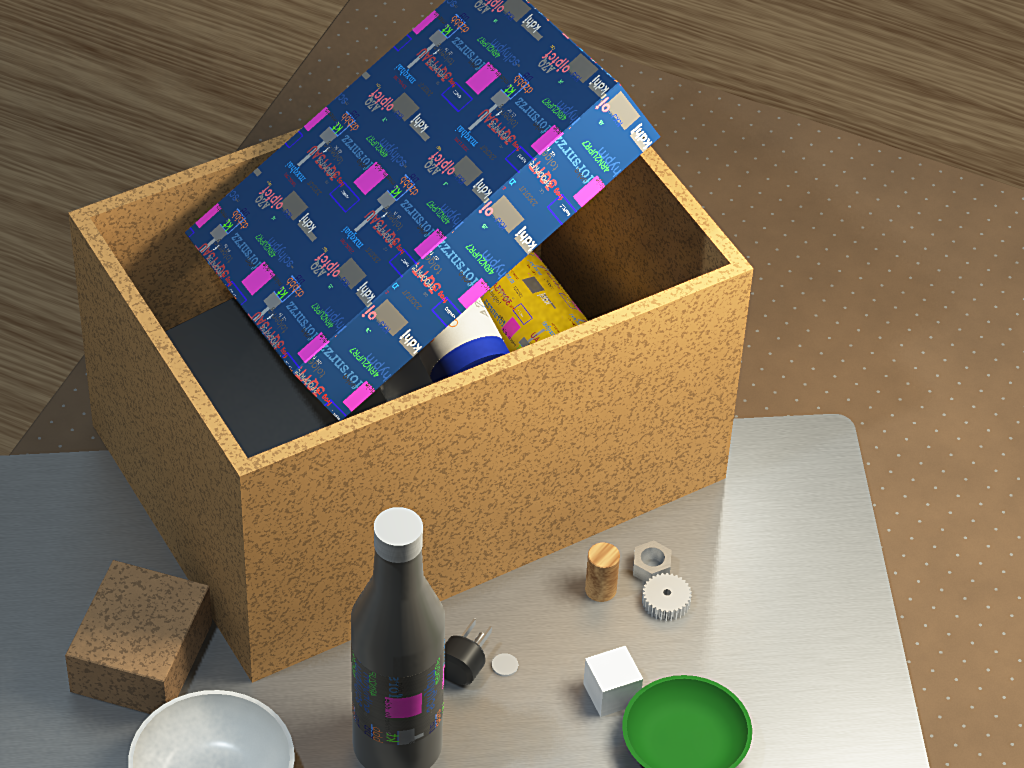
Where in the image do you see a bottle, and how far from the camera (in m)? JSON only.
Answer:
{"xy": [397, 652], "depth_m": 1.887}

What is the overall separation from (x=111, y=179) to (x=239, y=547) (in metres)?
1.445

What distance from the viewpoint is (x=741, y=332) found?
205.1cm

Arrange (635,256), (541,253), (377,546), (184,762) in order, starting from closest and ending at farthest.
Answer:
(377,546) → (184,762) → (635,256) → (541,253)

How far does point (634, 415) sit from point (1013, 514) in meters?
0.305

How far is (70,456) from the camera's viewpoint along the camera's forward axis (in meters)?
2.166

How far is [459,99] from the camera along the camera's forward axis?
1.968 m

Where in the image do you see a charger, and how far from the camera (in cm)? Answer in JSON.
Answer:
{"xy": [464, 656], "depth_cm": 202.6}

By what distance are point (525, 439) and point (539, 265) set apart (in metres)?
0.239

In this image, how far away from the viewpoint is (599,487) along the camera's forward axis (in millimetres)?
2094

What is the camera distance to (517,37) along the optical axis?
1975 millimetres

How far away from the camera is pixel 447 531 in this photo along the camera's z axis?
2034mm

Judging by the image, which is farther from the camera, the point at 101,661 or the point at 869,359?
the point at 869,359

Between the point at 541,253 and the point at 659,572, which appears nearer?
the point at 659,572

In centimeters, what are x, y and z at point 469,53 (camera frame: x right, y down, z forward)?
(-2.8, -21.9, 199.2)

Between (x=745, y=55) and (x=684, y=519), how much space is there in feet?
4.688

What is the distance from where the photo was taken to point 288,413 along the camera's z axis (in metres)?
2.000

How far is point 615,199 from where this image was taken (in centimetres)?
213.8

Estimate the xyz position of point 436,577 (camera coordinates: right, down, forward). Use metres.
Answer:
(-0.052, 0.133, 2.066)
